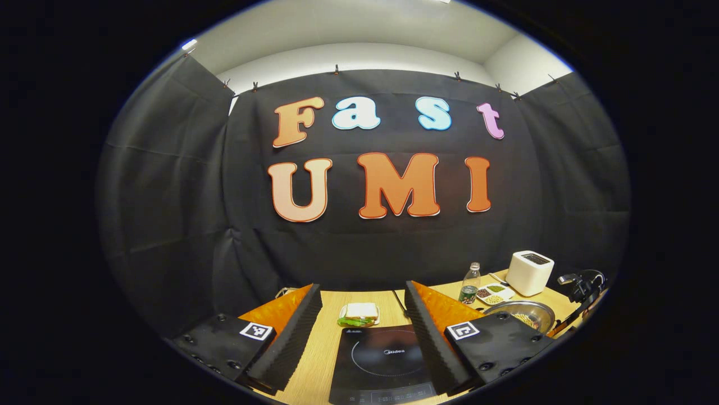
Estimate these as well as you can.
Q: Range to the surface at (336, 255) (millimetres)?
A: 843
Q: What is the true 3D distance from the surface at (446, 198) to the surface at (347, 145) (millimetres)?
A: 567
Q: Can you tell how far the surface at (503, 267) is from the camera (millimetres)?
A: 800
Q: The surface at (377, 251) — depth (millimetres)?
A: 832
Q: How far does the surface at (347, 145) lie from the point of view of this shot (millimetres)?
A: 851
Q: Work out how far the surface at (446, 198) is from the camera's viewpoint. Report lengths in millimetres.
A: 797
